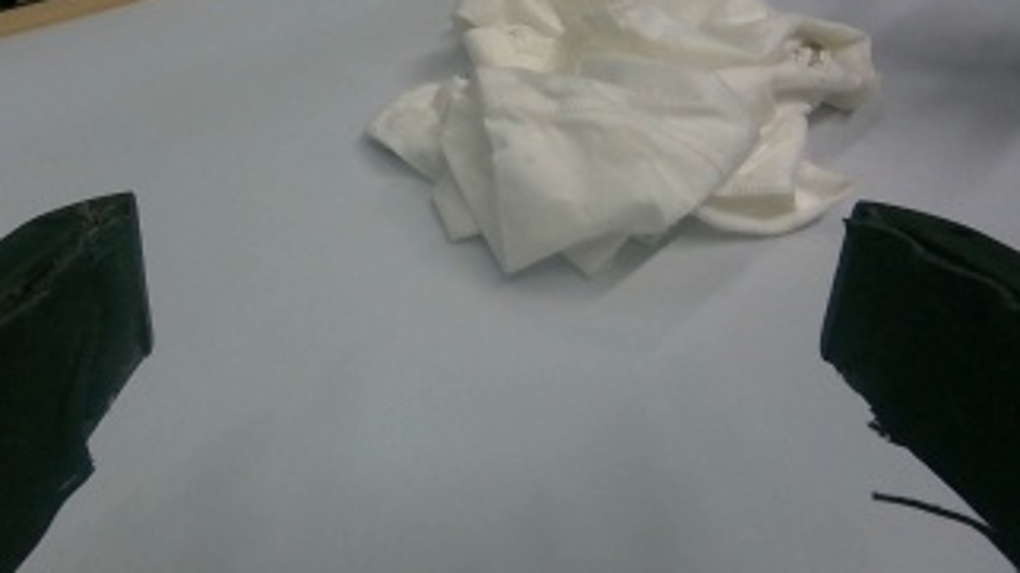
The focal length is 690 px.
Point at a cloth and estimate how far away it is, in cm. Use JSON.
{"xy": [612, 118], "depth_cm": 22.8}
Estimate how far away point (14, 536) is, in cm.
6.3
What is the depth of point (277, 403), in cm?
19.4
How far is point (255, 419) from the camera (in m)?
0.19
